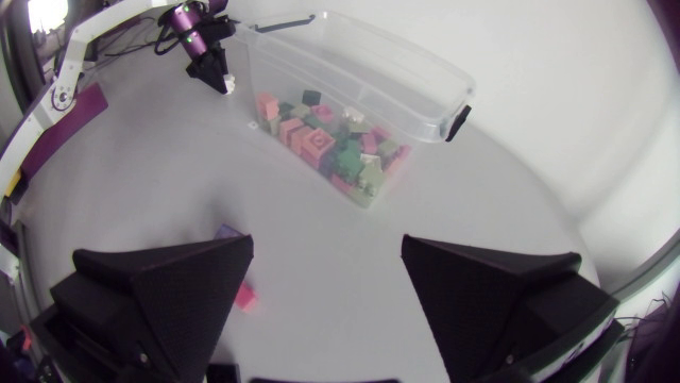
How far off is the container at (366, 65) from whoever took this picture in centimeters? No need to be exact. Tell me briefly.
Looks like 36cm.
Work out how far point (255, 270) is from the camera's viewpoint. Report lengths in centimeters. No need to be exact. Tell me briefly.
Maybe 25cm.
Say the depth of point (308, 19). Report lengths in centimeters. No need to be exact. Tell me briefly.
33cm or so.
